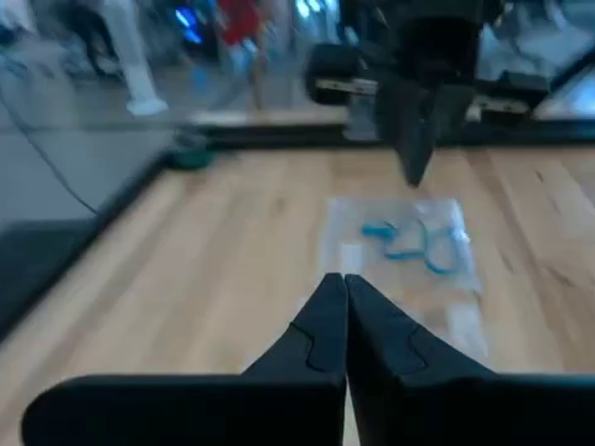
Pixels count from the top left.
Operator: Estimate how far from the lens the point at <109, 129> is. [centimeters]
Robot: 294.5 cm
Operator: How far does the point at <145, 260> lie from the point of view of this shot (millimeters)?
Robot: 457 mm
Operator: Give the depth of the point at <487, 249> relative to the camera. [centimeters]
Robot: 40.8 cm
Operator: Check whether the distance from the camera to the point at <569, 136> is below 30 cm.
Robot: no
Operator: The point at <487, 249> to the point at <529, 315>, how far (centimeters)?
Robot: 9.0 cm
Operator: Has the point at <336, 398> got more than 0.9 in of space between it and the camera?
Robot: yes
